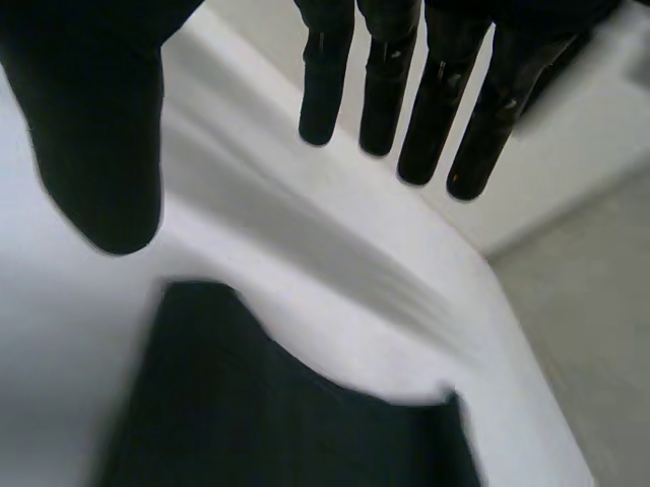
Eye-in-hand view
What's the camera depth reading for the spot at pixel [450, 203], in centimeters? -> The spot at pixel [450, 203] sits about 78.0 centimetres away.
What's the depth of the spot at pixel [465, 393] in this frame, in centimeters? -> Its depth is about 42.1 centimetres.
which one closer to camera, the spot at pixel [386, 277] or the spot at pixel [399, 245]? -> The spot at pixel [386, 277] is closer.
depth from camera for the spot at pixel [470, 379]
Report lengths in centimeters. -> 45.0 centimetres, roughly.
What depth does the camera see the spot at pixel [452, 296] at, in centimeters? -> Depth: 56.7 centimetres.
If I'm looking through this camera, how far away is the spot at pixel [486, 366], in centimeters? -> Its depth is about 51.0 centimetres.
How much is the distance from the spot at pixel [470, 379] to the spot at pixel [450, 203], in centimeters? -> Straight line: 41.1 centimetres.
